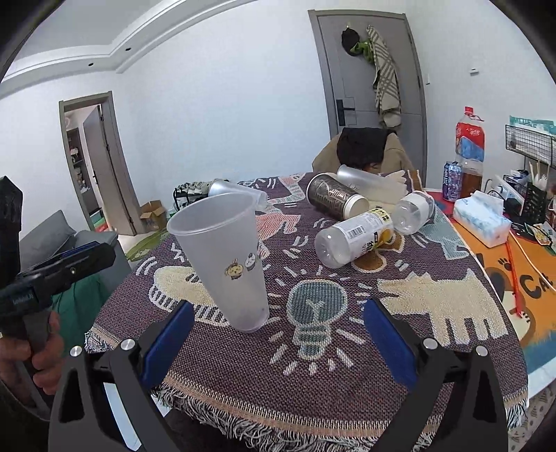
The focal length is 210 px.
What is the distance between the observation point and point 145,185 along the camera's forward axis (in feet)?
7.978

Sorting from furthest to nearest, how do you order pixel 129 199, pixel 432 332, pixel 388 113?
pixel 129 199
pixel 388 113
pixel 432 332

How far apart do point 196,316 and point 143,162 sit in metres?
2.783

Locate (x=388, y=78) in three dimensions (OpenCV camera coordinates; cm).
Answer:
(86.2, -124.8, 114.6)

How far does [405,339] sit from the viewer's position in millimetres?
70

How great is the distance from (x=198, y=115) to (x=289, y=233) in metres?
2.045

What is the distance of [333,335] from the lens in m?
0.224

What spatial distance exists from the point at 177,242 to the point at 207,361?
1.032 feet

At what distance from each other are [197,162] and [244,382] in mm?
2315

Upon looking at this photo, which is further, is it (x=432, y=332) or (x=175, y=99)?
(x=175, y=99)

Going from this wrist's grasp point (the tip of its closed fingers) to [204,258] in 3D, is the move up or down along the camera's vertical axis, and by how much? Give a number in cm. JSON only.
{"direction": "up", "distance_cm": 1.9}

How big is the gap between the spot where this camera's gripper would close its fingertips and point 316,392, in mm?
124

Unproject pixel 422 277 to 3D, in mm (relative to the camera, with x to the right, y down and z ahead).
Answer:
(216, 59, 263)

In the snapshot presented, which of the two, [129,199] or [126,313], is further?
[129,199]

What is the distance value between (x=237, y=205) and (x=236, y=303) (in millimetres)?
102

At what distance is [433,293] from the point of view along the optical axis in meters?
0.233

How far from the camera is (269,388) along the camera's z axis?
178mm

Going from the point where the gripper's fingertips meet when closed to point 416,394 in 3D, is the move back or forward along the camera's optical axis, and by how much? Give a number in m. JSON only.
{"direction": "back", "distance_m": 0.088}

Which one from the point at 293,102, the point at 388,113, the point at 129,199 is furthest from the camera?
the point at 129,199

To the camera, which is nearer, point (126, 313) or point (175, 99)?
point (126, 313)

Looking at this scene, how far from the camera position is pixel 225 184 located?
0.579 metres

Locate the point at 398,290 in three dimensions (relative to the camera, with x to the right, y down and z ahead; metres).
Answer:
(0.166, 0.072, 0.256)

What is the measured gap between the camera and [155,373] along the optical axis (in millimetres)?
62

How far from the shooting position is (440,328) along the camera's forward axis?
186 millimetres

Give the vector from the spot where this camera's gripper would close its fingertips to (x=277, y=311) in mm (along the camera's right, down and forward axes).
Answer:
(-3, 59, 142)

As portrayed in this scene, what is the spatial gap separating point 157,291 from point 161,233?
2523mm

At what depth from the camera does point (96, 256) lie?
115mm
